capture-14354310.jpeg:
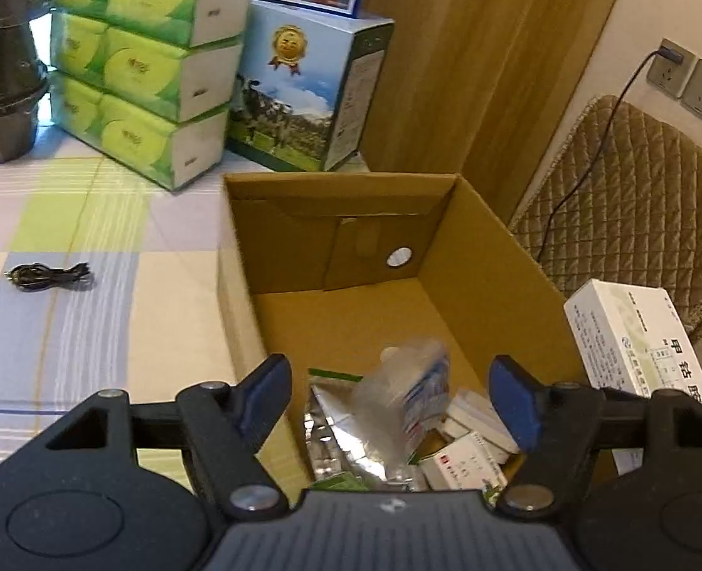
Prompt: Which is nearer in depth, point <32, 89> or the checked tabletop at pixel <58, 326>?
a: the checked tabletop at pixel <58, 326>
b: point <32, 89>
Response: a

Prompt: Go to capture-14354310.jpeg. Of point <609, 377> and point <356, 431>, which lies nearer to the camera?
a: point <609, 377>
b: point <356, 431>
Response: a

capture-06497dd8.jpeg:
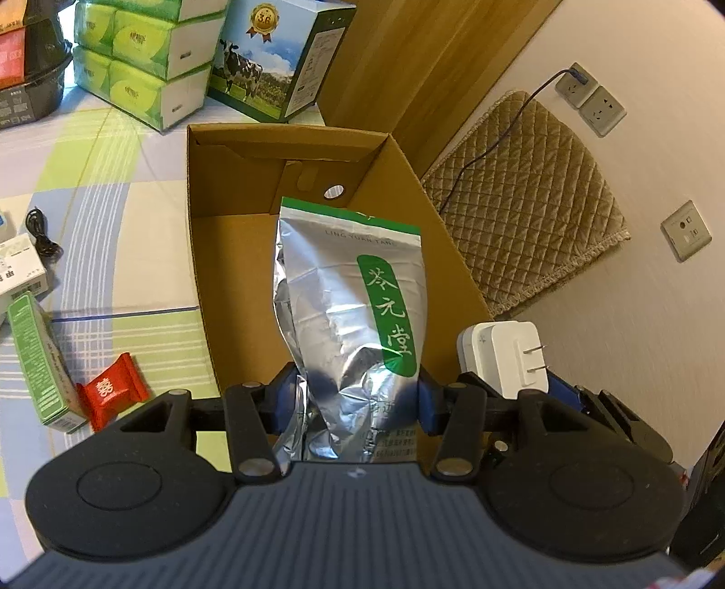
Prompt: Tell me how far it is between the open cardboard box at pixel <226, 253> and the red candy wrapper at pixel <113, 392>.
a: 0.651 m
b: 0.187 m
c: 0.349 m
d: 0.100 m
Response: b

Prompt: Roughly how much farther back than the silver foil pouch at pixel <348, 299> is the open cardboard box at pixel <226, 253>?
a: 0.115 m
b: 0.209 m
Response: b

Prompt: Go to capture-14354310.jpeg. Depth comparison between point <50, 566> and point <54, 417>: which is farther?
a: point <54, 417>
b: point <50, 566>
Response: a

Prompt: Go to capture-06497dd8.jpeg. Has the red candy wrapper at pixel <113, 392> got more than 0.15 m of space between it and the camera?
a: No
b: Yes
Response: b

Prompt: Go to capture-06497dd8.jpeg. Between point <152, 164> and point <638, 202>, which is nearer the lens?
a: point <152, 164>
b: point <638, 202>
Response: a

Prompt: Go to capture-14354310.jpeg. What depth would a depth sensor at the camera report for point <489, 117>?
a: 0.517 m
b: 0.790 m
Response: b

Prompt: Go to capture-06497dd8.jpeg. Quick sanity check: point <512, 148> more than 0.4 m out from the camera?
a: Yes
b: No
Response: a

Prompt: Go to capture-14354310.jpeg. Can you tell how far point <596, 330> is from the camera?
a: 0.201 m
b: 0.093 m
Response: a

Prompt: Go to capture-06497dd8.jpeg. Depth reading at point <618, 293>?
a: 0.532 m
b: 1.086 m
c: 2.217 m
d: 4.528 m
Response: a

